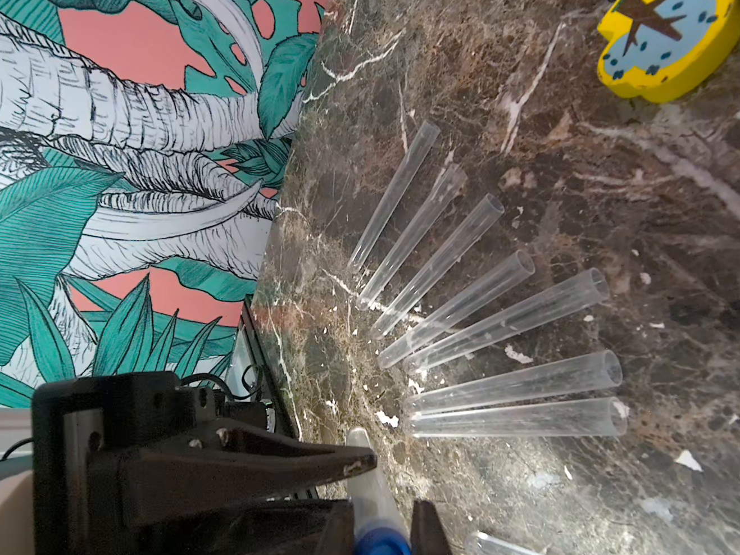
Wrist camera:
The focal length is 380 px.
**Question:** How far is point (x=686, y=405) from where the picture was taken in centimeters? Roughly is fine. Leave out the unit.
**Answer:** 14

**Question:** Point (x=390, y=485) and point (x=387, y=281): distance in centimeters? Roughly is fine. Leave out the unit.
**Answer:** 16

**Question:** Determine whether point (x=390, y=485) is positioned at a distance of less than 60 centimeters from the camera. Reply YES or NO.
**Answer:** YES.

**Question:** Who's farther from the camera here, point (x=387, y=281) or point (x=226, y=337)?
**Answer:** point (x=226, y=337)

